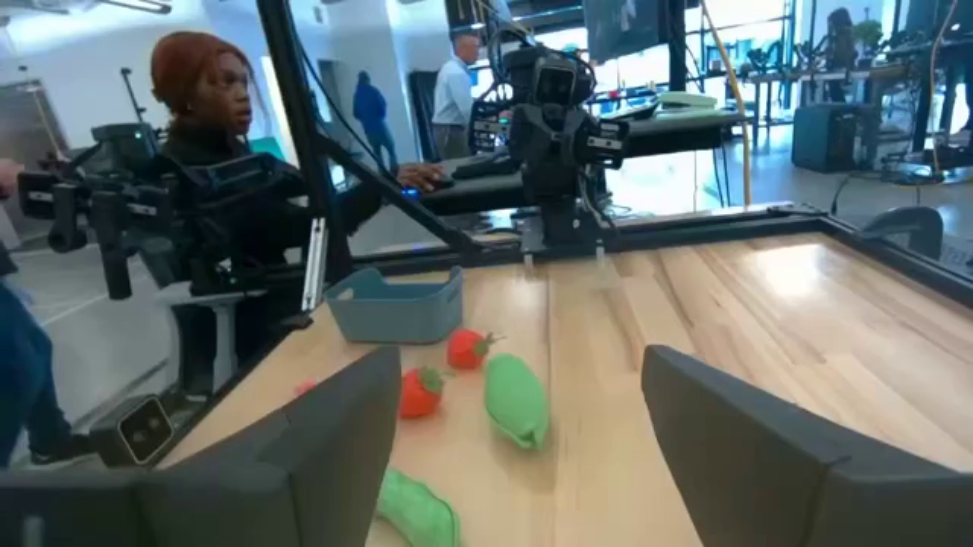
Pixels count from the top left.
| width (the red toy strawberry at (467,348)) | 4 centimetres. |
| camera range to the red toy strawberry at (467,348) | 49 centimetres. |
